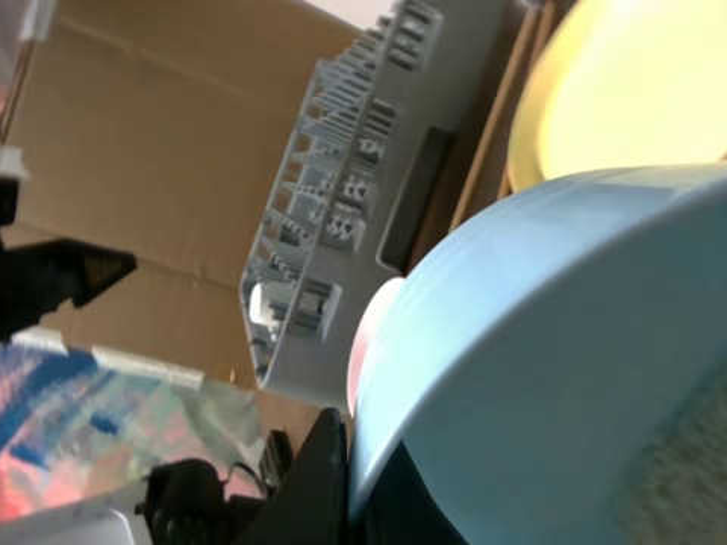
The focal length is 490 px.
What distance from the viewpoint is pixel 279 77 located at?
98.0 centimetres

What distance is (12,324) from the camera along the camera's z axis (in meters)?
0.349

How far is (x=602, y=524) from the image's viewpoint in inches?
5.07

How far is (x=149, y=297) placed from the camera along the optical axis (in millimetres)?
989

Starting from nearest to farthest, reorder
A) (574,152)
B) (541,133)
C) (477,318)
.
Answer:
(477,318)
(574,152)
(541,133)

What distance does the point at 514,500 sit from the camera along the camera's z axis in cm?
12.6

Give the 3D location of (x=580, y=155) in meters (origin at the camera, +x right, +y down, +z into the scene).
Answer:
(0.133, -0.072, 0.305)

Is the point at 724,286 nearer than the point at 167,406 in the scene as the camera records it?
Yes

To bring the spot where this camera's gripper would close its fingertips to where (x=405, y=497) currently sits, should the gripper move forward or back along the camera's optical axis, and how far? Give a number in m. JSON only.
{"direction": "back", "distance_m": 0.031}

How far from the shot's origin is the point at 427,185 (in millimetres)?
501

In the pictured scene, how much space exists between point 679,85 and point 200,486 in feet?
1.704

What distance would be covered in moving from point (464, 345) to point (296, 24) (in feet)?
3.448

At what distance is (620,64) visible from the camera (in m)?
0.297

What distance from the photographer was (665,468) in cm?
12.7

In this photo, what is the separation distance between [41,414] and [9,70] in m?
0.680

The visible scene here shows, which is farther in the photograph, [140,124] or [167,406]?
[167,406]

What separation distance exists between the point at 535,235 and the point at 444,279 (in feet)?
0.060

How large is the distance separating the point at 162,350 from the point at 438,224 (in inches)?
30.35

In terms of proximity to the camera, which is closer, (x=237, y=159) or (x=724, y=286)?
(x=724, y=286)

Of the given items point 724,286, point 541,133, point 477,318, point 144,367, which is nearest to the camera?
point 477,318

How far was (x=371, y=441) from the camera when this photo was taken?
0.071m

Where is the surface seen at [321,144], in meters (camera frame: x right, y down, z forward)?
(-0.077, -0.236, 0.905)

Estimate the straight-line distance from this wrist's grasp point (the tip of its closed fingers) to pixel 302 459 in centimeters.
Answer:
2.2

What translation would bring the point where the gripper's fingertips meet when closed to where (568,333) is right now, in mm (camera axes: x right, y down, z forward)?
(50, -20, 19)

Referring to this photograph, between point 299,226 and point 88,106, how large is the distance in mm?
461

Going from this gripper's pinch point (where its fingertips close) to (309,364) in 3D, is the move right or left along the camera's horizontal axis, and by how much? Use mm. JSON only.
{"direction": "left", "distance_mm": 52}

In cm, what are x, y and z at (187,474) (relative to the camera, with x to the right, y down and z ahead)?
(-18.2, 20.9, 50.0)
